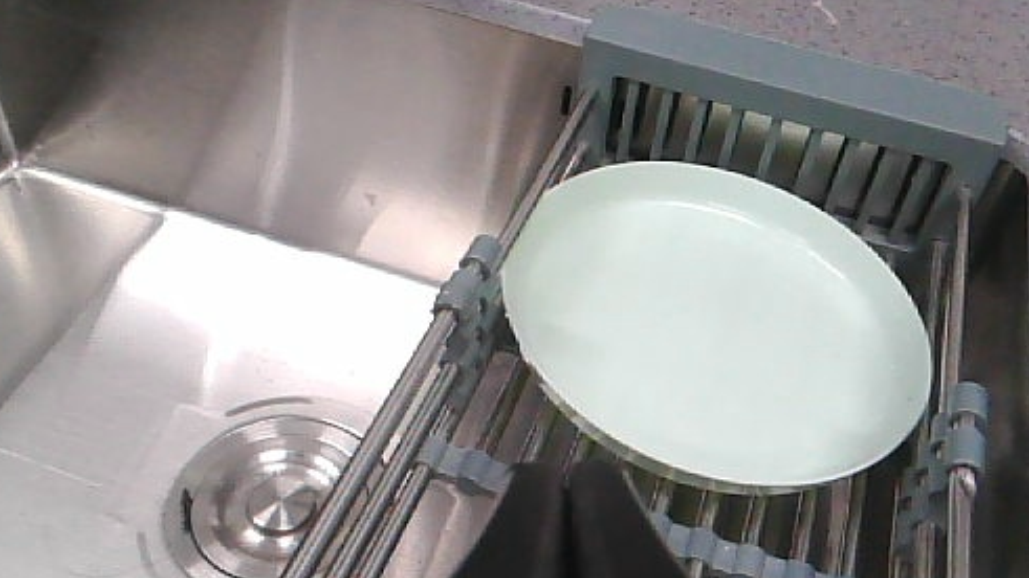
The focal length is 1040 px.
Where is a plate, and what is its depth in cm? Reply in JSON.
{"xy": [719, 331], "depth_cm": 43.2}
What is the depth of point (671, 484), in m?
0.383
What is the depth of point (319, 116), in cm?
55.7
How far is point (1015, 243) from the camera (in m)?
0.411
